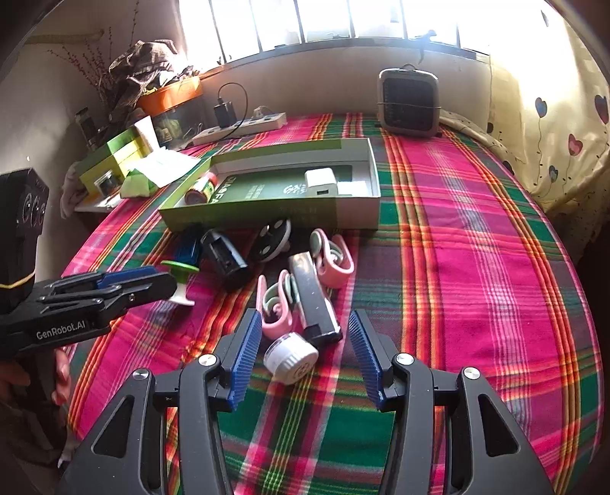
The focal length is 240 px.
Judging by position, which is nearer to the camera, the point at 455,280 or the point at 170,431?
the point at 170,431

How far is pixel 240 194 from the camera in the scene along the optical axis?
28.7cm

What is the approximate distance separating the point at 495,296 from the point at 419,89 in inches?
14.32

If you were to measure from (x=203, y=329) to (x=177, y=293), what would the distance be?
0.037 m

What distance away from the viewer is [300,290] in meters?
0.163

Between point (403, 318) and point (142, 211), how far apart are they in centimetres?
41.1

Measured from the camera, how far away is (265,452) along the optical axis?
0.097 metres

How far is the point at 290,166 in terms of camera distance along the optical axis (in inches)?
12.48

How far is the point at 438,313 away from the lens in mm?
140

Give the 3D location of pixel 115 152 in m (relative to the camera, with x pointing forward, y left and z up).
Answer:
(0.480, 0.559, 0.309)

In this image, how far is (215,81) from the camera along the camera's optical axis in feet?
1.932

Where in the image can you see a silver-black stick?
(315, 301)

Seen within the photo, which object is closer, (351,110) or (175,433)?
(175,433)

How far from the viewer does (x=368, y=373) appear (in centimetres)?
8.0

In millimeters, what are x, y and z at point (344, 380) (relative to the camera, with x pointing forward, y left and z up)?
(123, -24, -74)

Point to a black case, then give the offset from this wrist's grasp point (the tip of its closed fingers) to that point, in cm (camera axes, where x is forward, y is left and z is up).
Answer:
(225, 261), offset (5.1, 6.3, 3.2)

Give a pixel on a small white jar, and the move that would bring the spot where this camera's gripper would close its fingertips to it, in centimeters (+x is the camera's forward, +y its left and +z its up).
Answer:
[292, 356], offset (-1.5, 0.7, -1.6)

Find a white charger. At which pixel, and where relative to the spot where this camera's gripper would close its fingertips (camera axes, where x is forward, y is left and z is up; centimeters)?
(321, 179), offset (11.1, -1.8, 11.7)

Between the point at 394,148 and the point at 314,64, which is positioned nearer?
the point at 394,148

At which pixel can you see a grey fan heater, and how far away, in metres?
(410, 103), 0.322 metres

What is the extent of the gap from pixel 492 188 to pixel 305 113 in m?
0.551

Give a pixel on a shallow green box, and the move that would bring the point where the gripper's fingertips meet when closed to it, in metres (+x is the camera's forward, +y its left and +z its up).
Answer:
[355, 208], offset (0.064, -0.043, 0.077)

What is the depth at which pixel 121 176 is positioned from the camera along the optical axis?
0.497 m
